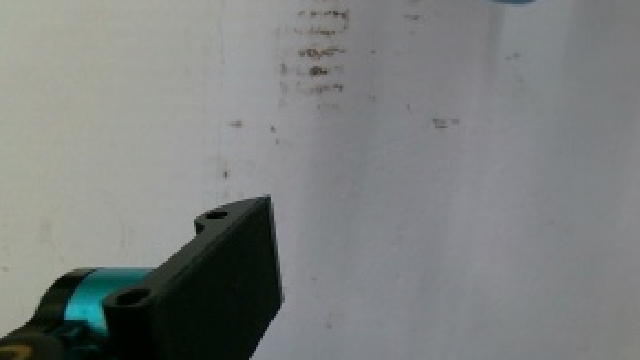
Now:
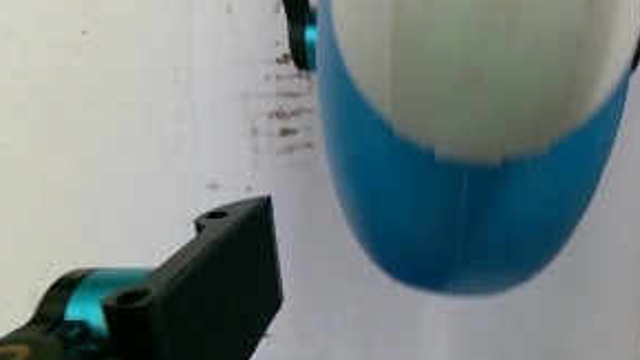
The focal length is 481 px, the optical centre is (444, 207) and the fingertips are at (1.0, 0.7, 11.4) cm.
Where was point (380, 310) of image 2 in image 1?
[400, 268]
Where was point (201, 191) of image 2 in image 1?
[224, 128]
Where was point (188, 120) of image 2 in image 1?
[217, 53]
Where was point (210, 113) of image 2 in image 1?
[240, 48]
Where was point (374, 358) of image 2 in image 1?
[390, 320]
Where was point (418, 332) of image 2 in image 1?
[438, 296]
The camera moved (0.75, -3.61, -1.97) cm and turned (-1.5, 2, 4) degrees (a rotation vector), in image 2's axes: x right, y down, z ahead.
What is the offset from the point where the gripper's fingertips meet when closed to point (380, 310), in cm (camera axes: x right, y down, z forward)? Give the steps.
Match in image 1: (400, 268)
Lens distortion: small
Without the rotation = (400, 268) rotated by (1.5, -2, -4) degrees = (387, 259)
Disparity in y = 259 - 310 = -51 px
Pixels from centre = 259 - 207 = 52 px
Depth = (focal length * move down - pixels from centre * move ahead) / disparity = (481 * (-3.61) - 52 * (-1.97)) / (-51) = (-1736.41 - (-102.44)) / (-51) = -1633.97 / (-51) = 32.0 cm
Right of the camera = (x - centre x) * depth / focal length = (380 - 444) * 32.0 / 481 = -4.3 cm
Down from the camera = (y - centre y) * depth / focal length = (310 - 207) * 32.0 / 481 = 6.9 cm
From the fingertips = (right, down, depth) - fingertips = (-4.3, 6.9, 32.0) - (1.0, 0.7, 11.4) = (-5.3, 6.2, 20.6) cm
Between the fingers? no
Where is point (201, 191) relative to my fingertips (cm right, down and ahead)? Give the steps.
Match in image 1: (224, 128)
Lens distortion: small
Without the rotation = (224, 128) rotated by (1.5, -2, -4) degrees = (197, 130)
Disparity in y = 130 - 191 = -61 px
Pixels from centre = 130 - 207 = -77 px
Depth = (focal length * move down - pixels from centre * move ahead) / disparity = (481 * (-3.61) - (-77) * (-1.97)) / (-61) = (-1736.41 - 151.69) / (-61) = -1888.1 / (-61) = 31.0 cm
Right of the camera = (x - centre x) * depth / focal length = (201 - 444) * 31.0 / 481 = -15.7 cm
Down from the camera = (y - centre y) * depth / focal length = (191 - 207) * 31.0 / 481 = -1.0 cm
From the fingertips = (right, down, depth) - fingertips = (-15.7, -1.0, 31.0) - (1.0, 0.7, 11.4) = (-16.7, -1.7, 19.6) cm
Between the fingers? no
